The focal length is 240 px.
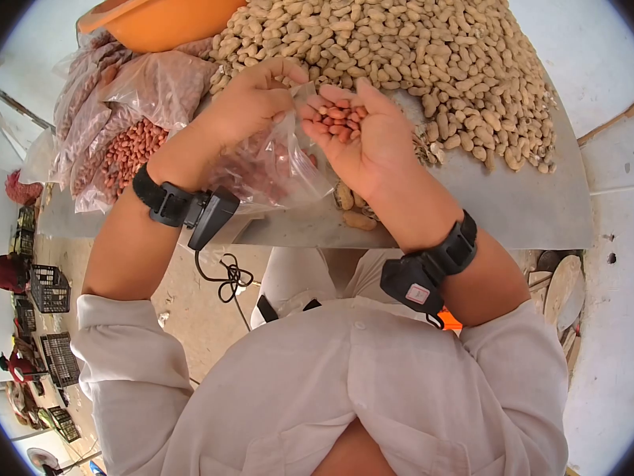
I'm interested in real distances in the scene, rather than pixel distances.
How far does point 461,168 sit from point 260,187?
273mm

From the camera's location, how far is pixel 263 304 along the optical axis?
53.6 cm

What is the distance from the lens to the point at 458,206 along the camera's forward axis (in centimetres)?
19.4

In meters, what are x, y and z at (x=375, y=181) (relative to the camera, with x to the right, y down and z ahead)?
(0.048, -0.046, 0.191)

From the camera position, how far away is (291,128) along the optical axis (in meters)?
0.22

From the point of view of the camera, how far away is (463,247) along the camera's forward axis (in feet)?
0.58

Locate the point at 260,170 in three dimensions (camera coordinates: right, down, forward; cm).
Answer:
(-7.3, -8.6, 29.7)

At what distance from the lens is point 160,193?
0.578 feet

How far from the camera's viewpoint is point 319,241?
291mm

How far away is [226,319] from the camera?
110.3 cm

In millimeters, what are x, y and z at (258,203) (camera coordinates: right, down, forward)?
(-71, -42, 285)

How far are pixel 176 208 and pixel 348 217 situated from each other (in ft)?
0.61

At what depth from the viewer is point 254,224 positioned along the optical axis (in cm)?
30.3

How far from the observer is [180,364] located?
0.683 ft

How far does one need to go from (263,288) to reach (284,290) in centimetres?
6.2
